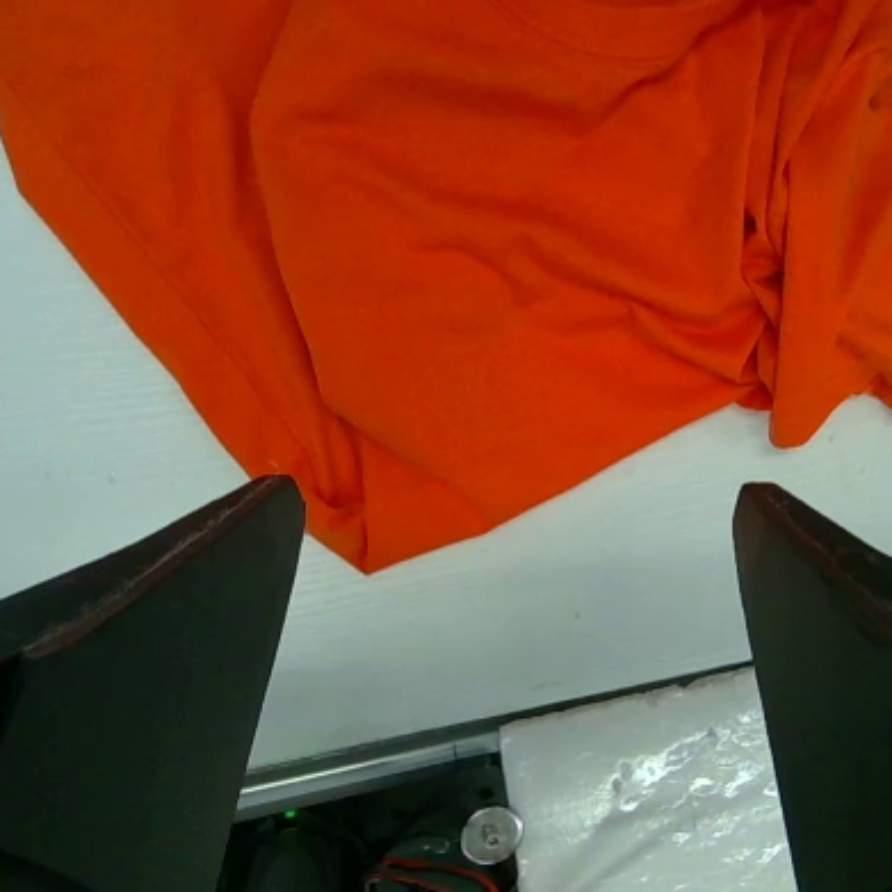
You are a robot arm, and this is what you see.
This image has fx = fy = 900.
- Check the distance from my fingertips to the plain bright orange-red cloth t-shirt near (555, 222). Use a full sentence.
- Distance from the claw tips to the plain bright orange-red cloth t-shirt is estimated at 23.7 cm.
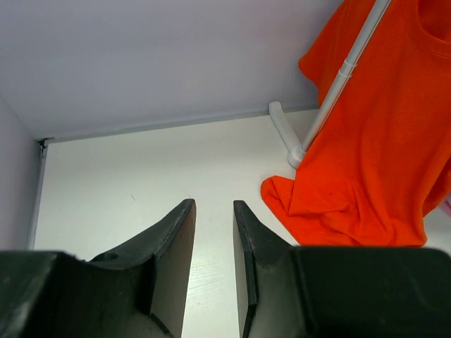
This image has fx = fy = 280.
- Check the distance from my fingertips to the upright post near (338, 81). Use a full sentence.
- Distance from the claw tips to the upright post near (338, 81) is estimated at 42.6 cm.
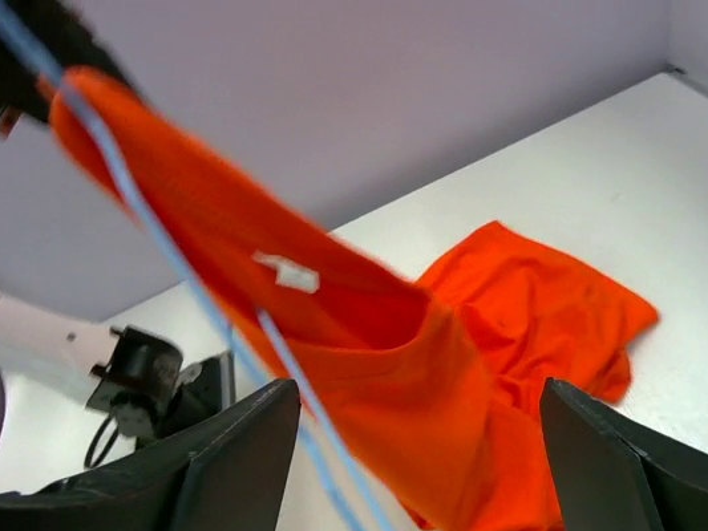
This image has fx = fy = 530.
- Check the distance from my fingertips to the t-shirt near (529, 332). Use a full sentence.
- Distance from the claw tips to the t-shirt is estimated at 39.1 cm.
